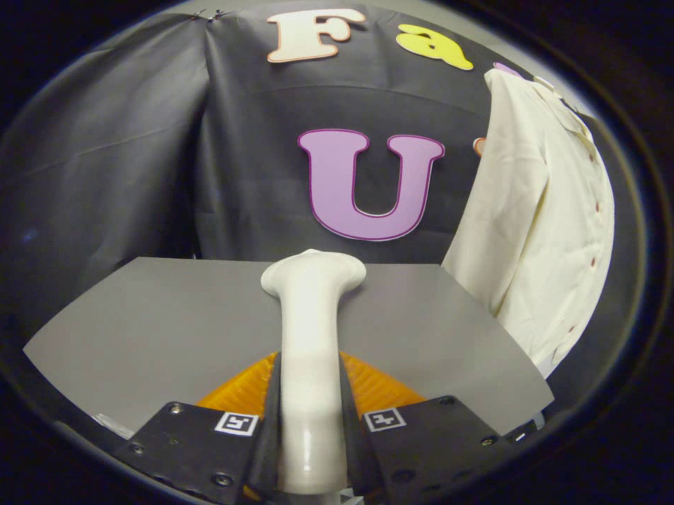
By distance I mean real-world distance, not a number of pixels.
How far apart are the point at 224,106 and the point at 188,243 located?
0.379 m

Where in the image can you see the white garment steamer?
(309, 337)

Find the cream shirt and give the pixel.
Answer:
(538,217)

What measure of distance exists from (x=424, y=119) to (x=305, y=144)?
0.926 ft

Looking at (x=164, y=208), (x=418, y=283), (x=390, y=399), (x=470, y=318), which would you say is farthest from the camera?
(x=164, y=208)

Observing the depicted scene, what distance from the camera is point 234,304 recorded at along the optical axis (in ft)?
0.739

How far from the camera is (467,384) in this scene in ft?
0.431

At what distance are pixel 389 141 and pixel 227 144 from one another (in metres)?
0.353

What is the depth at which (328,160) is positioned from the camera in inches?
18.42

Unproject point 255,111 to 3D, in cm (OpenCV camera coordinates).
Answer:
(-17.1, -36.8, 40.1)

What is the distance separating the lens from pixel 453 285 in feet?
0.965

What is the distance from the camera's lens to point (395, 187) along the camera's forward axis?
490mm

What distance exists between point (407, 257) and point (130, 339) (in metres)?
0.575

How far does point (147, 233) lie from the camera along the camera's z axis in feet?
1.053

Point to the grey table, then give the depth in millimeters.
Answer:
(152, 322), 170 millimeters

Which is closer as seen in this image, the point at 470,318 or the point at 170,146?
the point at 470,318

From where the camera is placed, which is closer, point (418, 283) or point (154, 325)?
point (154, 325)

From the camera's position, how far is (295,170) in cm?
47.7

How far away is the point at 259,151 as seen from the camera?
445 millimetres

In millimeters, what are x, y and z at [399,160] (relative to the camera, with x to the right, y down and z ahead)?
(143, -233, 460)
